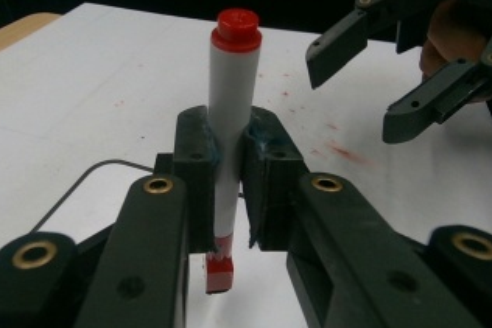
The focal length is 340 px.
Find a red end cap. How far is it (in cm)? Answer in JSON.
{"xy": [235, 36], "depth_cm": 8.1}
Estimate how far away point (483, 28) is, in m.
0.183
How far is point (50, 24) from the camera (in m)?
0.447
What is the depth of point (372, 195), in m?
0.223
